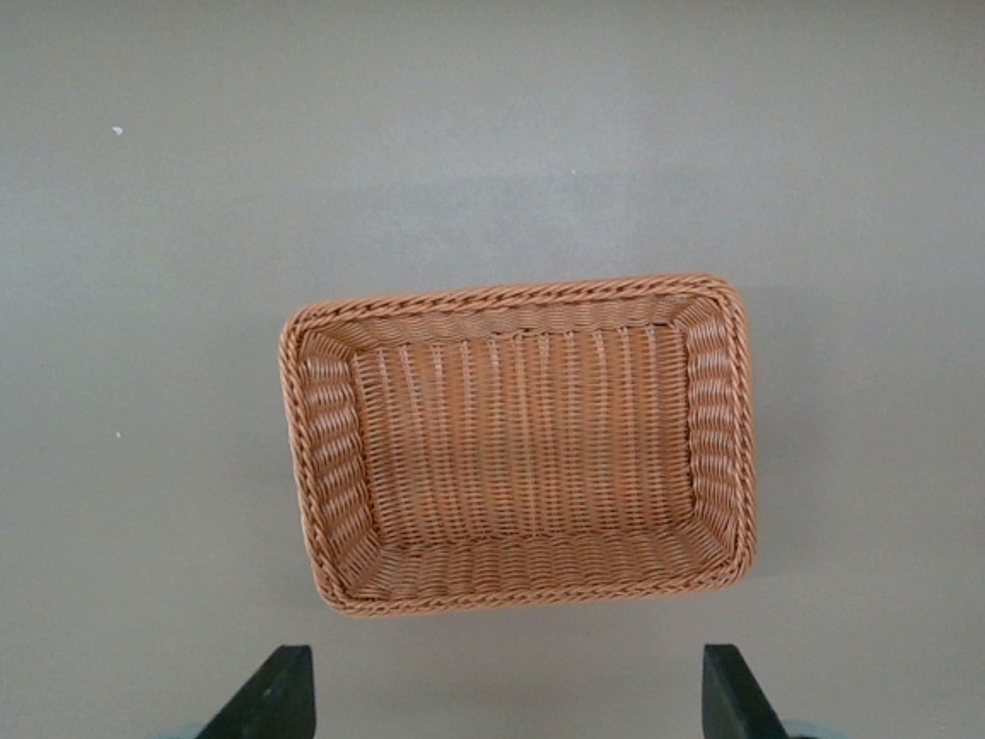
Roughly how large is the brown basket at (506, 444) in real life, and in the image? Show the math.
Physical size ~ 33.9 cm
Opposite edges: (296, 461), (750, 428)
Size in pixels = sqrt((750 - 296)**2 + (461 - 428)**2) = 455 px
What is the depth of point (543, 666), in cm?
58.4
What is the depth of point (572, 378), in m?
0.542
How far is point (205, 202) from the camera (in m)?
0.519
